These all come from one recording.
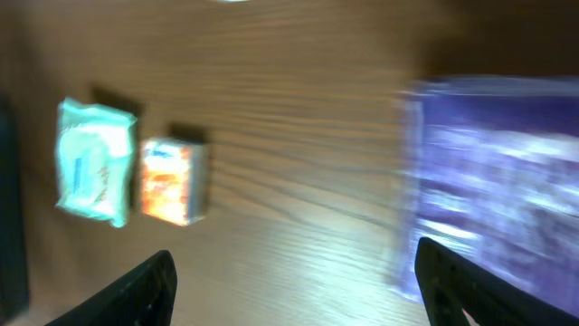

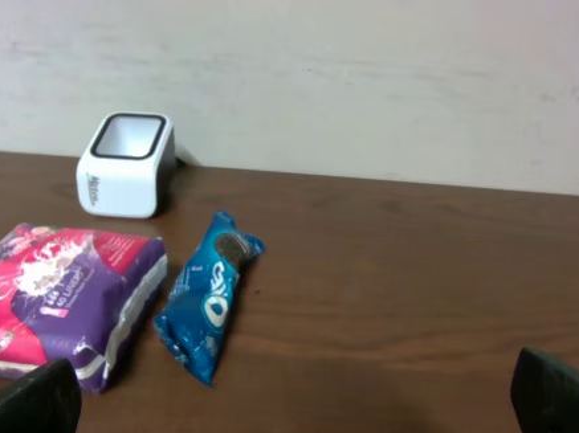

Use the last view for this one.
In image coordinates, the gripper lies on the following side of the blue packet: right.
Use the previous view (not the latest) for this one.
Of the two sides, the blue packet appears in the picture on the left.
